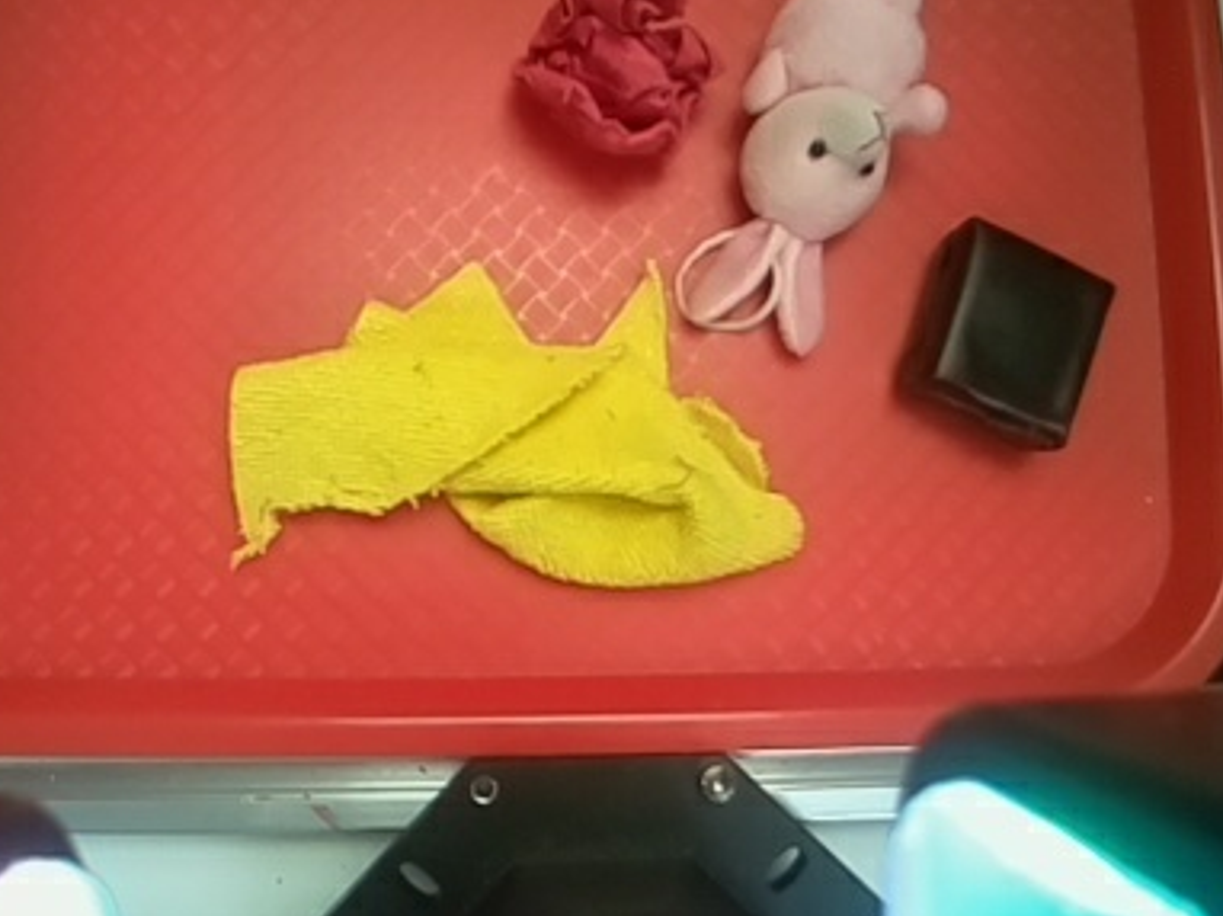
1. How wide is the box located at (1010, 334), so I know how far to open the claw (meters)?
about 0.045m
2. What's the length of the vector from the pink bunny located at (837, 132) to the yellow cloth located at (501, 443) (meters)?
about 0.112m
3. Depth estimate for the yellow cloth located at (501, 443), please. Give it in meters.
about 0.270m
